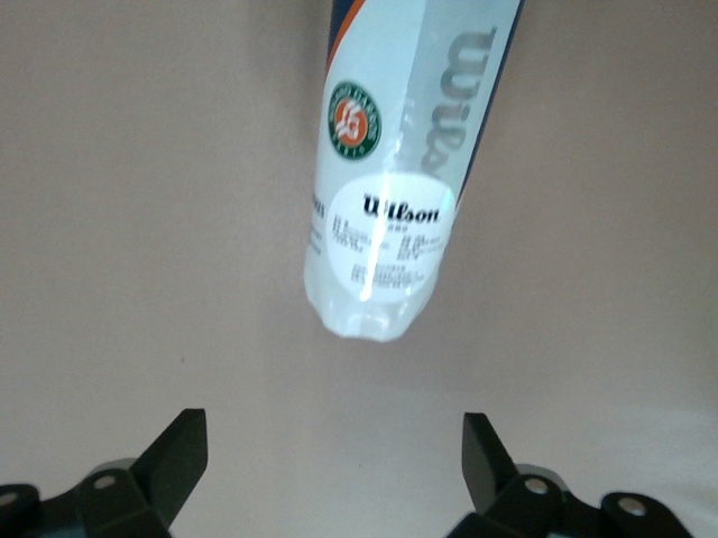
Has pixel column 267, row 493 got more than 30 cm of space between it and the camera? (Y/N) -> Y.
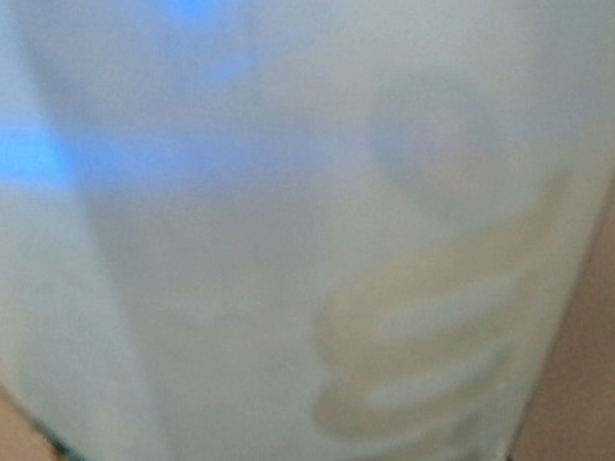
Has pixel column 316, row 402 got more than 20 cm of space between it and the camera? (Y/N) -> N.
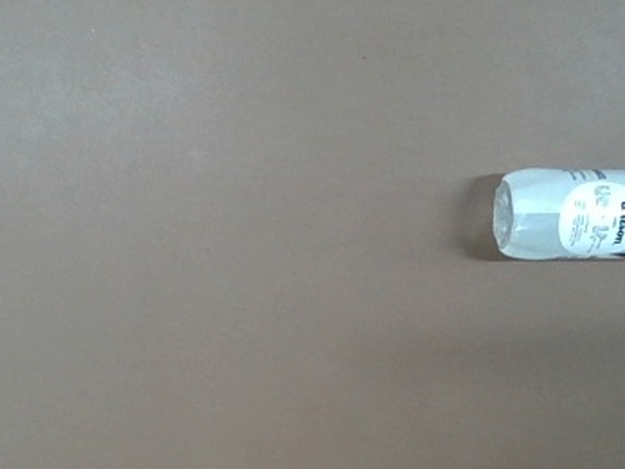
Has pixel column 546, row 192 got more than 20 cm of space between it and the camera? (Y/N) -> Y.
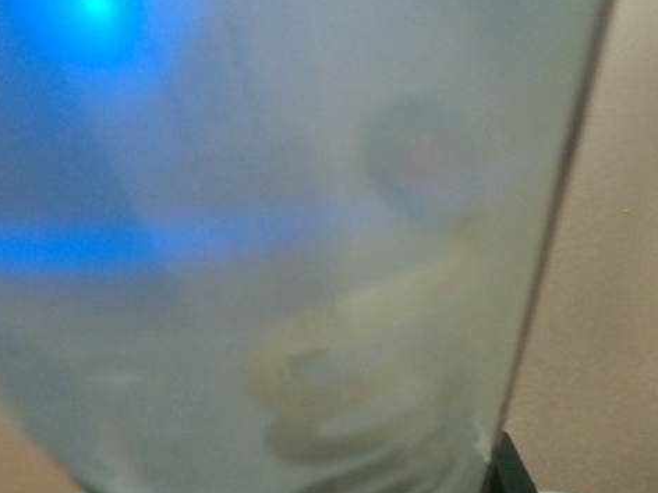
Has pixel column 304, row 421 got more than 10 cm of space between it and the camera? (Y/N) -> Y.
